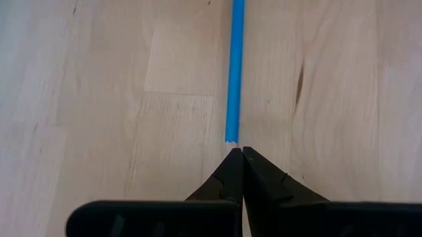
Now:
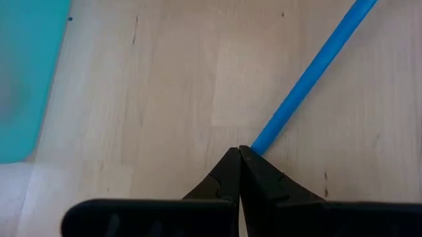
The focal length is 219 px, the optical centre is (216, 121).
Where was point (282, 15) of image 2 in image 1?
[209, 3]
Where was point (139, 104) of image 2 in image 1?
[77, 70]
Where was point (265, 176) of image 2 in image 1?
on the gripper
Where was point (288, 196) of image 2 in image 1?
on the gripper
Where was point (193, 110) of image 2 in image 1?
[128, 77]
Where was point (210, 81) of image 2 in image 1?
[145, 53]
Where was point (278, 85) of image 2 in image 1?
[201, 60]
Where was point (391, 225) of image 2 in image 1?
on the gripper
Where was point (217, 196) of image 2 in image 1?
on the gripper
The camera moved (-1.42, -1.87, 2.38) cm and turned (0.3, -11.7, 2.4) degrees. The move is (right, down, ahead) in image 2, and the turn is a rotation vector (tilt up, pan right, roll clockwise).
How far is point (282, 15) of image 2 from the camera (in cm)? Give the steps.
Match in image 1: (209, 3)
Lens distortion: small
Without the rotation = (209, 3) rotated by (-0.3, 11.7, -2.4) degrees = (249, 3)
Shift in x = 249 − 282 = -33 px
Pixels from centre = 249 − 216 = 33 px
Depth = (focal length × move right − pixels from centre × move ahead) / shift = (219 × (-1.42) − 33 × 2.38) / (-33) = (-310.98 − 78.54) / (-33) = -389.52 / (-33) = 11.8 cm
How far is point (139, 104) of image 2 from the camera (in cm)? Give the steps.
Match in image 1: (77, 70)
Lens distortion: small
Without the rotation = (77, 70) rotated by (-0.3, 11.7, -2.4) degrees = (132, 81)
Shift in y = 81 − 104 = -23 px
Pixels from centre = 81 − 121 = -40 px
Depth = (focal length × move down − pixels from centre × move ahead) / shift = (219 × (-1.87) − (-40) × 2.38) / (-23) = (-409.53 − (-95.2)) / (-23) = -314.33 / (-23) = 13.7 cm
